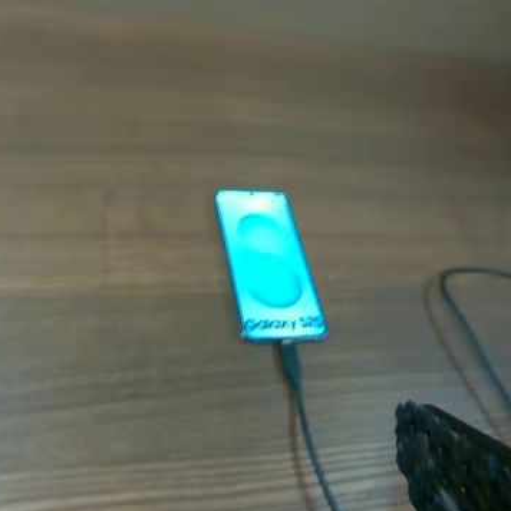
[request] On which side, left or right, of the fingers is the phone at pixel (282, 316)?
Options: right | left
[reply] right
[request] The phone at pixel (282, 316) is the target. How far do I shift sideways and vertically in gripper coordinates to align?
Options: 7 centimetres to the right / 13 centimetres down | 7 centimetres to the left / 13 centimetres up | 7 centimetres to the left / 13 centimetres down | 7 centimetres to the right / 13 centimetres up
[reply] 7 centimetres to the right / 13 centimetres down
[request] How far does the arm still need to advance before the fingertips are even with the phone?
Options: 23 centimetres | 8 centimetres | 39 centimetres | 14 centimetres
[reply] 23 centimetres
